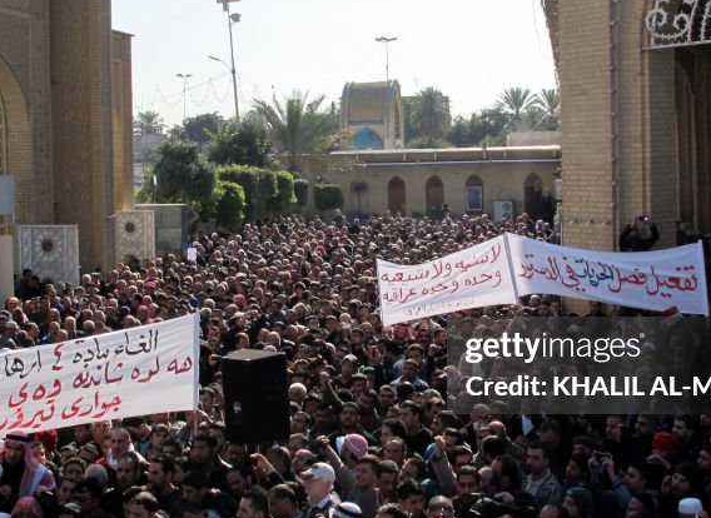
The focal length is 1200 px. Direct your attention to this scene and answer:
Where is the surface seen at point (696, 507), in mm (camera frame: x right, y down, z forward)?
(1803, 1312, 6442)

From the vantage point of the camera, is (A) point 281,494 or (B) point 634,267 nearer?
(A) point 281,494

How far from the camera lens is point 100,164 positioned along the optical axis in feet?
66.7

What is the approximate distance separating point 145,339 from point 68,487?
1.56m

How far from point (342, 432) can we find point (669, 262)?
336 cm

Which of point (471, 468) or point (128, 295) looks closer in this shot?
point (471, 468)

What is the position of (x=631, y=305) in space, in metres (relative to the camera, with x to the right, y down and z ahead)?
(2.34, 0.40, 10.24)

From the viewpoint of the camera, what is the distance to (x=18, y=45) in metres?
19.1

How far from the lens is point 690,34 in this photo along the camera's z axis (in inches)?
505

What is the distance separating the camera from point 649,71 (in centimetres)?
1300

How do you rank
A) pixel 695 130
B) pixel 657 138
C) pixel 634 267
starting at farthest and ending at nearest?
pixel 695 130 > pixel 657 138 > pixel 634 267

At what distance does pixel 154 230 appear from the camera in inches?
906

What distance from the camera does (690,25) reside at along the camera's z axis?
41.6 feet

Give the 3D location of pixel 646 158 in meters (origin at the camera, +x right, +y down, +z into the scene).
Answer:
(3.16, -1.10, 13.03)

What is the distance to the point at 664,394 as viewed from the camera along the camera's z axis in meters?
9.05

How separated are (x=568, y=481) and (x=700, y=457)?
78 cm

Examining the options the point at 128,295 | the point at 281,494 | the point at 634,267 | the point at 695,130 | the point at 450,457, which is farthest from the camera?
the point at 695,130

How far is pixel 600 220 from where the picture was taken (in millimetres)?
13373

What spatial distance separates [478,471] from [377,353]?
3833 mm

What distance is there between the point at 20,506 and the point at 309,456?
5.79 ft

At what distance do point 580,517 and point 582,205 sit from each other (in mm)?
7572

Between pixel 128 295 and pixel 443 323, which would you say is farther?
pixel 128 295

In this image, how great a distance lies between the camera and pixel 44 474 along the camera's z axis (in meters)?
6.98
